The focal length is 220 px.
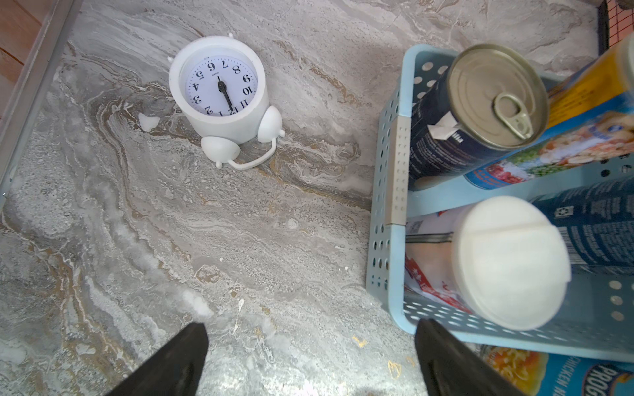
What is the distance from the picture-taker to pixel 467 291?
0.372ft

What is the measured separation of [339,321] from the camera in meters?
0.217

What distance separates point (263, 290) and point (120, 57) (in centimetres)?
27.7

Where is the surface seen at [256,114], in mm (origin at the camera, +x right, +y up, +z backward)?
(-52, 78, -210)

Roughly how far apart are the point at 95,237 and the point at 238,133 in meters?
0.160

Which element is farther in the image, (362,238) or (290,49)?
(290,49)

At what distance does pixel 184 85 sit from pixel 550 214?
38.4 cm

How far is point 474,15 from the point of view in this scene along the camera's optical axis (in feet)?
0.994

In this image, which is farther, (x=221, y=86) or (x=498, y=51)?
(x=221, y=86)

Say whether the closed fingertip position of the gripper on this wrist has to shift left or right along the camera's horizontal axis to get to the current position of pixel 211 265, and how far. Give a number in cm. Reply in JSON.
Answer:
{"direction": "left", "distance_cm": 9.6}

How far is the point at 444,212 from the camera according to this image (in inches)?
5.73

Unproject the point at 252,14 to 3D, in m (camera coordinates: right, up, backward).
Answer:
(-0.070, 0.211, -0.265)

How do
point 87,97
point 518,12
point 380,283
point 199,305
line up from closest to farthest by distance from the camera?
point 380,283
point 199,305
point 87,97
point 518,12

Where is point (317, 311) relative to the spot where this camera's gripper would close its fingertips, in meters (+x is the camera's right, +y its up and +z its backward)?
(0.006, -0.049, -0.122)

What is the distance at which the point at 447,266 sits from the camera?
0.122 m

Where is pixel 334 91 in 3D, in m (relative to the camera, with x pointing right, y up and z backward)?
(0.026, 0.121, -0.260)

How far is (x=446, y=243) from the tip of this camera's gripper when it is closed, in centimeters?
8.6

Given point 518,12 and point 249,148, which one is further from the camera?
point 518,12

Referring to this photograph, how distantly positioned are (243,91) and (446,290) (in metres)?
0.225

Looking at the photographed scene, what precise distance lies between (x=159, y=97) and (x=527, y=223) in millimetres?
323

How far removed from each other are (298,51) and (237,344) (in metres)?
0.300

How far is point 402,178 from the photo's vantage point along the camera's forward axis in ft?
0.526

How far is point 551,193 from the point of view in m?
0.249

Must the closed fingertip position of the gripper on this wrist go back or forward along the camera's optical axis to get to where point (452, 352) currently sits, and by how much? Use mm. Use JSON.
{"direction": "back", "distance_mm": 18}

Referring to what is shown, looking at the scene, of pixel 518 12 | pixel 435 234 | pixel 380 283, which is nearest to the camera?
pixel 435 234

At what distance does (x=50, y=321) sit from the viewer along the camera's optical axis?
191 millimetres

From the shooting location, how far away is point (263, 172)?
0.768 feet
